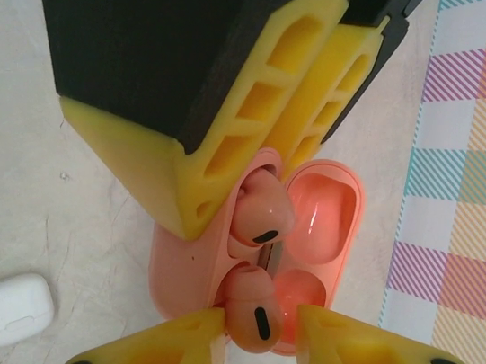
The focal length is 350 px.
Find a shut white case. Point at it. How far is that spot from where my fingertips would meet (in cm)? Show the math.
Where the fingertips would meet: pixel (258, 324), depth ≈ 9.3 cm
Shut white case: pixel (13, 308), depth ≈ 24.3 cm
Ahead = object depth − fingertip depth = 24.3 − 9.3 = 15.0 cm
Right of the fingertips ≈ -16.8 cm
Down from the fingertips ≈ 4.7 cm
Distance = √(ahead² + right² + down²) = √(15.0² + (-16.8)² + 4.7²) = 23.0 cm
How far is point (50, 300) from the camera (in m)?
0.261
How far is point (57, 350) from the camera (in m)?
0.280
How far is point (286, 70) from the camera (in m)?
0.064
